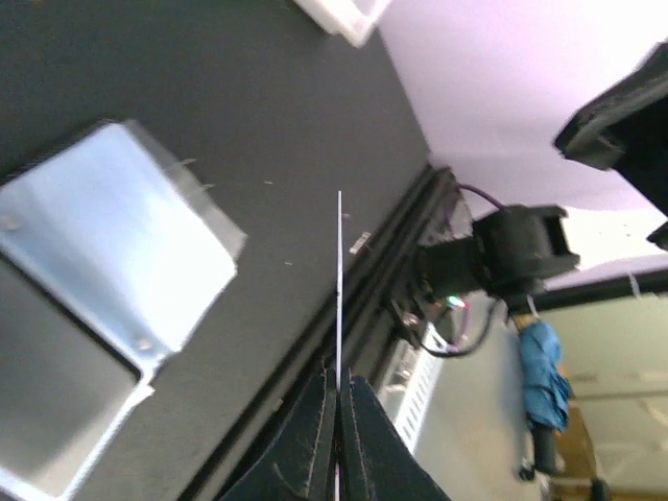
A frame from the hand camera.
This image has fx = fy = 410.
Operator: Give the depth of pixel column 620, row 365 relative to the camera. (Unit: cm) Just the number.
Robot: 305.7
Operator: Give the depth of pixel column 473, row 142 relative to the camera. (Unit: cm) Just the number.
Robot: 68.0
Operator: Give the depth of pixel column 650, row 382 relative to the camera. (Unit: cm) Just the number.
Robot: 300.6
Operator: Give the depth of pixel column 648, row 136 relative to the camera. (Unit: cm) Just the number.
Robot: 17.2
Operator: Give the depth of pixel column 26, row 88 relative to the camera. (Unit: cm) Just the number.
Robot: 17.6
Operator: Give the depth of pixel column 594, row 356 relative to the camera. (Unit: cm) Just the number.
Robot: 311.4
